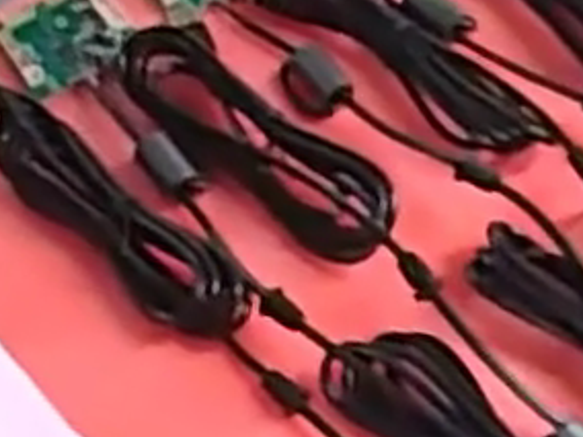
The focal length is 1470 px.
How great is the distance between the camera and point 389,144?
617mm

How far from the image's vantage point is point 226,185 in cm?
61.5

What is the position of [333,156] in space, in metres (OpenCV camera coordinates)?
(0.017, -0.025, 0.604)

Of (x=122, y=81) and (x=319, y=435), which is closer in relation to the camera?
(x=319, y=435)

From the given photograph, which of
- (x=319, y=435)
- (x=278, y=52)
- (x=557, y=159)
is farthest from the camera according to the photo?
(x=278, y=52)

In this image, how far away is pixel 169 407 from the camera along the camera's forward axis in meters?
0.554

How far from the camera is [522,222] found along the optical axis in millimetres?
587

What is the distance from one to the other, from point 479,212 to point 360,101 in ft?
0.262

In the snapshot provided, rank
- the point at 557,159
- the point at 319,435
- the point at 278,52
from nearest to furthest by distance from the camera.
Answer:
the point at 319,435
the point at 557,159
the point at 278,52

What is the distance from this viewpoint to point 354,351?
21.63 inches

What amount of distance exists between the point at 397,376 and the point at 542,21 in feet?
0.682

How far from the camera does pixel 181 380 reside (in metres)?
0.560

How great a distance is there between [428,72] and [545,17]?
0.225 feet

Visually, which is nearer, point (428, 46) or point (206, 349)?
point (206, 349)

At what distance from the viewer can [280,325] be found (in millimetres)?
559

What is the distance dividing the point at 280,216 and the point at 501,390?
11.9cm

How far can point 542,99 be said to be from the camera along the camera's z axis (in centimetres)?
63.2

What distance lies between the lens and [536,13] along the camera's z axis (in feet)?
2.208

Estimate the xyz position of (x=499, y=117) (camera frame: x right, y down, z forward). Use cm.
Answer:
(8.7, -4.2, 62.1)

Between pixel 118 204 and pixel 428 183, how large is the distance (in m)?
0.127

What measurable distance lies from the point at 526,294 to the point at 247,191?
12.4 cm

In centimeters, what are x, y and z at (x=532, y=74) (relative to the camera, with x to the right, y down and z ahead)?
(10.5, -6.3, 64.9)
